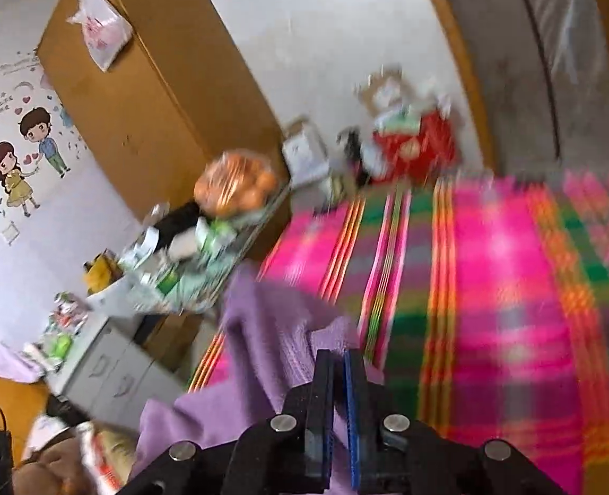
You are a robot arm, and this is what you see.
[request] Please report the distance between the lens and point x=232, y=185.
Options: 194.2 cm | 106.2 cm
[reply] 106.2 cm
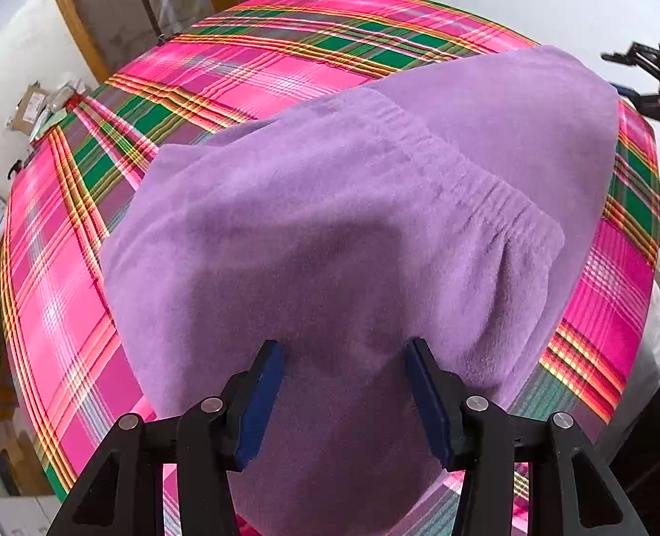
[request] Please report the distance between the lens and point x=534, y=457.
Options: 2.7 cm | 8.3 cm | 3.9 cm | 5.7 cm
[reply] 5.7 cm
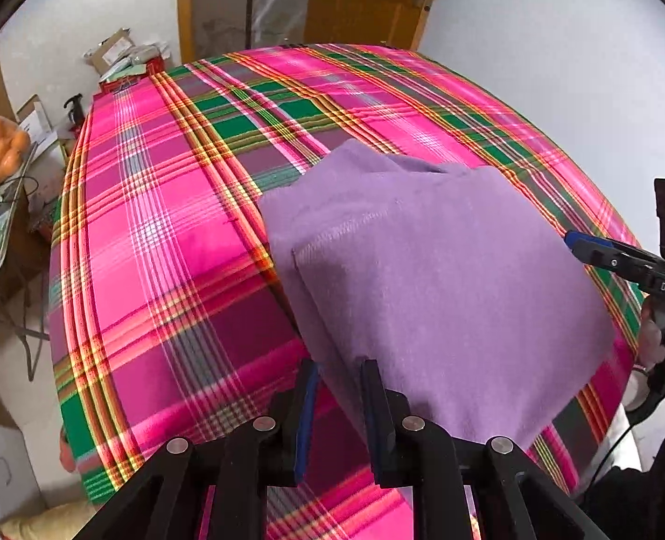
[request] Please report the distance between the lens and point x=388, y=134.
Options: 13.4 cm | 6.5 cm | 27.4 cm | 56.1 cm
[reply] 27.4 cm
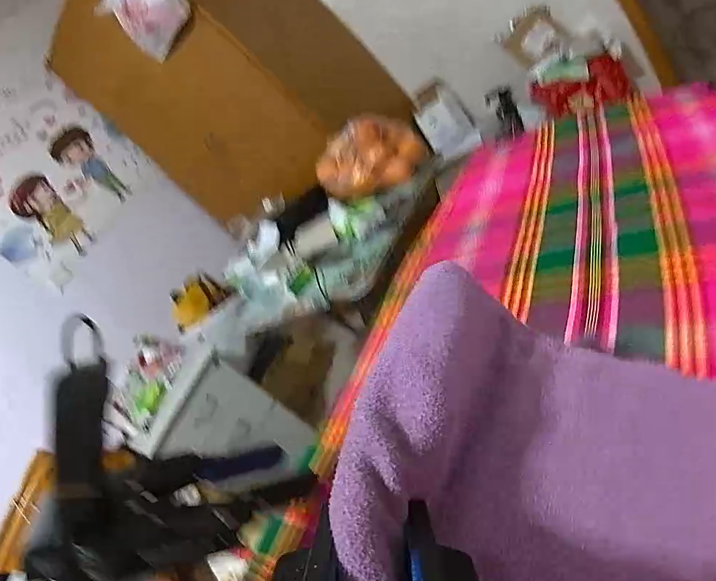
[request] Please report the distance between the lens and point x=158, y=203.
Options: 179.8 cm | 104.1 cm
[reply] 179.8 cm
